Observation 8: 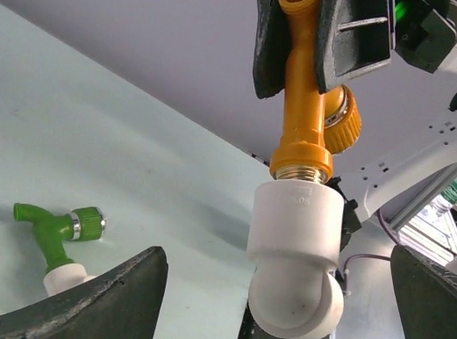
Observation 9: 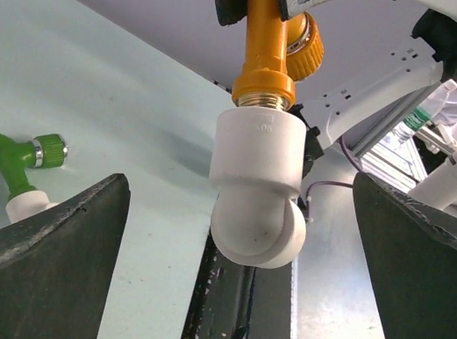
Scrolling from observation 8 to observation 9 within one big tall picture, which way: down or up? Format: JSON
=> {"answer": "down"}
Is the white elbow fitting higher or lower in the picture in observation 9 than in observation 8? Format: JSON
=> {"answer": "higher"}
